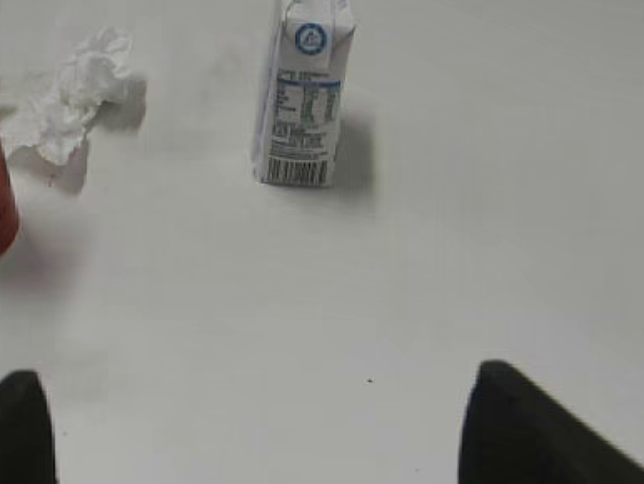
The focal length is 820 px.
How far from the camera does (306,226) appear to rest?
416 mm

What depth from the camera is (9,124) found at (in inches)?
16.85

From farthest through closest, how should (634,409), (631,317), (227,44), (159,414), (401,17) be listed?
(401,17) → (227,44) → (631,317) → (634,409) → (159,414)

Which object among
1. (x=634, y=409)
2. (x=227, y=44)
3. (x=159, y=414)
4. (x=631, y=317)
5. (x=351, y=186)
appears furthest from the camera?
(x=227, y=44)

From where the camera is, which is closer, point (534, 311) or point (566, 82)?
point (534, 311)

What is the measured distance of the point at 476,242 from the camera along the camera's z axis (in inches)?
16.70

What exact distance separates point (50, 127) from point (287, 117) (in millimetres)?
126

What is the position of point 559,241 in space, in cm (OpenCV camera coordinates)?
(12.2, 0.0, 43.3)

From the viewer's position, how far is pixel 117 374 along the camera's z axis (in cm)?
34.5

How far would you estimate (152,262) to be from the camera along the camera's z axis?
1.271ft

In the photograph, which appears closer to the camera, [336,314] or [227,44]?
[336,314]

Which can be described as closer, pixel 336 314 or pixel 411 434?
pixel 411 434

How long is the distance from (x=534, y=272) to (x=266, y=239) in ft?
0.443

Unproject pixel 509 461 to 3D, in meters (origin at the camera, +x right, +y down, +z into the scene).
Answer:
(0.023, 0.027, 0.103)

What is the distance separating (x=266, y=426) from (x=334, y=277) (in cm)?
8.8

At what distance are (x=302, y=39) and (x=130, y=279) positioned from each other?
13.5cm

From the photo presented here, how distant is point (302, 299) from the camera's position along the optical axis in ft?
1.263

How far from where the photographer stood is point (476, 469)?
0.382 ft

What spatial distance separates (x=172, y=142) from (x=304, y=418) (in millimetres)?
178

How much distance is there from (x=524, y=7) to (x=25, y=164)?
0.351 meters

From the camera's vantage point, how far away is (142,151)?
0.436 m

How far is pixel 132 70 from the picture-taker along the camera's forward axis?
1.576ft

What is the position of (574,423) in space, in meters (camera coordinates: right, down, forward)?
(0.031, 0.022, 0.102)
